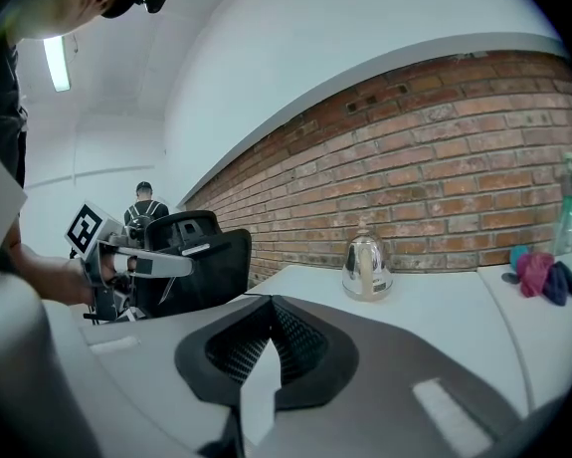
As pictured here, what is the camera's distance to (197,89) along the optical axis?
2.931 feet

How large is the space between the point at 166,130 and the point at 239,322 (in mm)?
2998

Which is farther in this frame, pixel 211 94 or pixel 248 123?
pixel 211 94

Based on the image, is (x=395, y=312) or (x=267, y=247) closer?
(x=395, y=312)

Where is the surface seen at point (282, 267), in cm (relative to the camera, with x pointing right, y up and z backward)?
(-2.2, -22.7, -87.9)

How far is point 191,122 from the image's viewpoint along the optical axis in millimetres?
1042

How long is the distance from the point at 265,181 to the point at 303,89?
50.6cm

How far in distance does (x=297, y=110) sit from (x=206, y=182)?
104.5cm

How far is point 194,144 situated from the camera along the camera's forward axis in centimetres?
105.3

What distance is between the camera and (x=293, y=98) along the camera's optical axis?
1.447 ft

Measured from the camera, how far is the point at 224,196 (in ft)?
3.76

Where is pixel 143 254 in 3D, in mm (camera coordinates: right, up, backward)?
(-182, -36, -147)

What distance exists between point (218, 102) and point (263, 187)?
0.66 m

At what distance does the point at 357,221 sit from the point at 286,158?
0.44 metres

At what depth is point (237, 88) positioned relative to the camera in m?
0.60

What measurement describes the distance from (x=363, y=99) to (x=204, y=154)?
1.05 metres

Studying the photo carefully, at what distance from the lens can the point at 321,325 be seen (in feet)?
0.21

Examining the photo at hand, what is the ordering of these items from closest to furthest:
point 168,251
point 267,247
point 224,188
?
point 168,251 → point 267,247 → point 224,188

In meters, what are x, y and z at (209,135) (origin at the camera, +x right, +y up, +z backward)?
(-0.527, 0.646, -0.863)

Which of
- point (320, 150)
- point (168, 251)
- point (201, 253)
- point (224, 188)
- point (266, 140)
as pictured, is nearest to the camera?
point (168, 251)

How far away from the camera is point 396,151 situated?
0.41 m

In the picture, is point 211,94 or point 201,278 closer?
point 201,278

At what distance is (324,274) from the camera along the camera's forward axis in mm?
631
